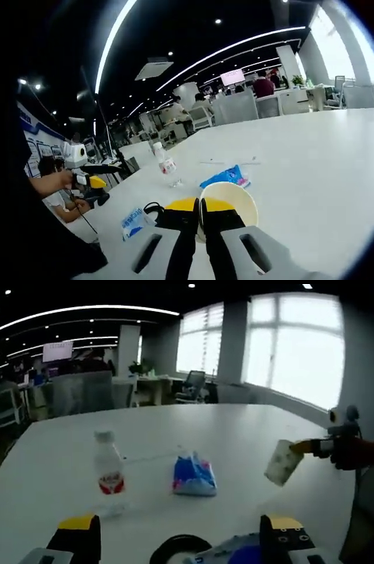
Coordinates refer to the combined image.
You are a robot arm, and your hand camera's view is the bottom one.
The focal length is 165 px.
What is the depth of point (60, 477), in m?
0.348
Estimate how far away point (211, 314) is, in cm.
308.4
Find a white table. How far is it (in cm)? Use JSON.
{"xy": [257, 425], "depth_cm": 80.6}
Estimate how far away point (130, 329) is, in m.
4.280
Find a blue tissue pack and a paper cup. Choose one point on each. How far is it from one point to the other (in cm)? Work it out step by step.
Blue tissue pack: at (194, 475), depth ≈ 39.3 cm
Paper cup: at (283, 462), depth ≈ 30.8 cm
Gap across the image ≈ 19.1 cm
Depth gap = 39.3 − 30.8 = 8.5 cm
Total distance = √(gap across the image² + depth gap²) = √(19.1² + 8.5²) = 20.9 cm
